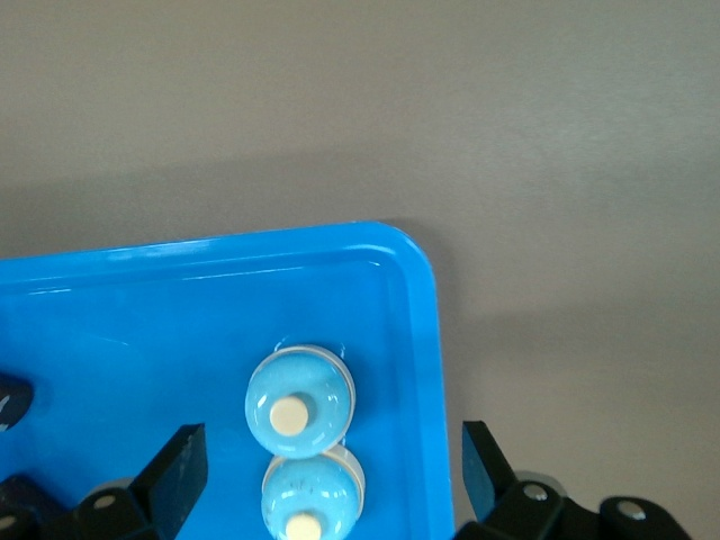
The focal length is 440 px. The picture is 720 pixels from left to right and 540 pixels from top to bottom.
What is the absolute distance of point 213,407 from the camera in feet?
0.909

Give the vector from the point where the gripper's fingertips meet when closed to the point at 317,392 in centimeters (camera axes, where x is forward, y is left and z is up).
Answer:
(6.6, 1.3, -0.4)

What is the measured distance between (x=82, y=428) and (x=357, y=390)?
0.185 meters

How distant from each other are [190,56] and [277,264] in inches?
5.06

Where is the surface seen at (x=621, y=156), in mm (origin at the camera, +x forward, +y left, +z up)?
(241, -144, 64)

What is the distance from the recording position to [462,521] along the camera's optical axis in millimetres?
279

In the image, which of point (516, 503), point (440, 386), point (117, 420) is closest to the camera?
point (516, 503)

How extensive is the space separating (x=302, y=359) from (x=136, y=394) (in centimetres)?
12.3

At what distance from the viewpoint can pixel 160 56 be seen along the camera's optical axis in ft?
0.813

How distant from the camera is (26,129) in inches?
10.20

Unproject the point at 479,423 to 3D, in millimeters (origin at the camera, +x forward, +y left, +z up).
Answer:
(144, -39, -50)

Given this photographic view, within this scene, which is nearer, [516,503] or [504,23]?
[516,503]

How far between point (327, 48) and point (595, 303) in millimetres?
212

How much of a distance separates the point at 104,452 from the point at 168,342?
0.093 metres

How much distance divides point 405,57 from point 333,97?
0.045 metres

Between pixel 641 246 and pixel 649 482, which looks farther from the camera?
pixel 649 482

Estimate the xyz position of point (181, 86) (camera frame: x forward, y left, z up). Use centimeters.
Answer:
(24.9, 10.5, 10.7)

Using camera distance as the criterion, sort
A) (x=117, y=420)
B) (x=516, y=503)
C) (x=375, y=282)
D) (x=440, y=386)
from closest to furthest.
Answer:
1. (x=516, y=503)
2. (x=440, y=386)
3. (x=375, y=282)
4. (x=117, y=420)

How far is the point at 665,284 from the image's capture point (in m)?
0.250

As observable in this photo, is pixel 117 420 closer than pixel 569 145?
No

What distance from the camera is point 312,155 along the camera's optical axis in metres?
0.251

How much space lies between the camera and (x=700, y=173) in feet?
0.787

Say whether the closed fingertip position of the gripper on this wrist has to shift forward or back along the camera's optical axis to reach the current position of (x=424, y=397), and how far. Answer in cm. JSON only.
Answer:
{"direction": "forward", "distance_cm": 7.1}

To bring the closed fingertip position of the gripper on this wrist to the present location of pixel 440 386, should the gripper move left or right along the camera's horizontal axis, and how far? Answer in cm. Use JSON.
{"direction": "right", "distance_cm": 5.2}

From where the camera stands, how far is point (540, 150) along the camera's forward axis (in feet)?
0.797

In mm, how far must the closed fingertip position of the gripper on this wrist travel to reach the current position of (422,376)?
81

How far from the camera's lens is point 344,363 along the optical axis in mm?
266
